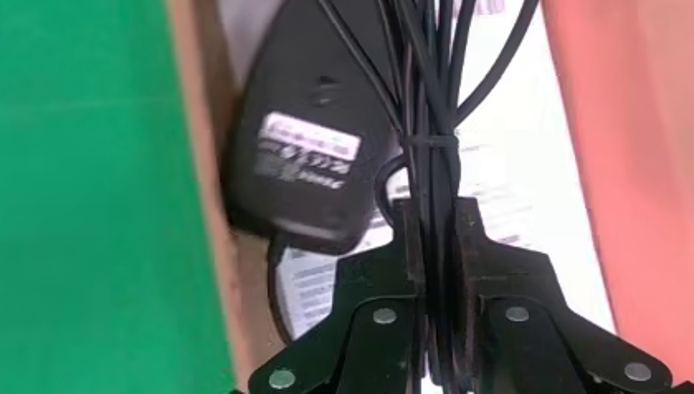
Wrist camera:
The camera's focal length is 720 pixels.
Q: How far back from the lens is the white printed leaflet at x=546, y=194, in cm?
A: Depth: 31.6 cm.
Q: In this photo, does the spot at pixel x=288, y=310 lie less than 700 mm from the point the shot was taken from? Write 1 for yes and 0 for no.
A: 1
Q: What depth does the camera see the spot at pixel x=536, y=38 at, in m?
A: 0.320 m from the camera.
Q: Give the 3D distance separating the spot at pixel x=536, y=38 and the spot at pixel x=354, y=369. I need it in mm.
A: roughly 252 mm
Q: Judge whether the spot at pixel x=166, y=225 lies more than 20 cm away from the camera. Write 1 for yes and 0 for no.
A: 1
